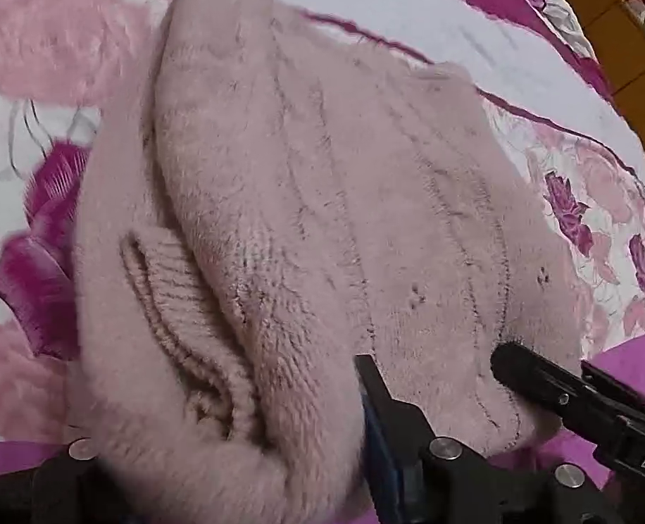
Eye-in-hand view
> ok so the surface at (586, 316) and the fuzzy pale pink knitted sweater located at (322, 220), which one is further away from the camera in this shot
surface at (586, 316)
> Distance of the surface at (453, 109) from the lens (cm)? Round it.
24
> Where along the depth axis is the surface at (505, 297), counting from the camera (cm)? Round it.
19
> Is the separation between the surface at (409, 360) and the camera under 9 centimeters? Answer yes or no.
No
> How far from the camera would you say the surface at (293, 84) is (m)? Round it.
0.17
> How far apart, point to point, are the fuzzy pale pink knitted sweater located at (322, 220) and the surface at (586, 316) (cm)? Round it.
32
